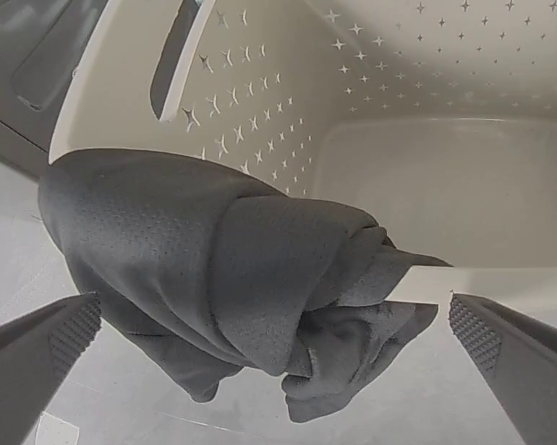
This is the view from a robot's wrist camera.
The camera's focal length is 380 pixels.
Query: Distance of point x=511, y=129 from the lens in mm? Number only.
Result: 414
Query: Give me the difference in range between point x=195, y=58 and point x=114, y=66, the first being farther. [mm] Number only.
Result: 61
Query: Let me know the depth of point x=13, y=243. [mm] Number only.
Result: 603
Query: In this picture, how far from the camera is point x=442, y=415 in mm? Number only.
Result: 373
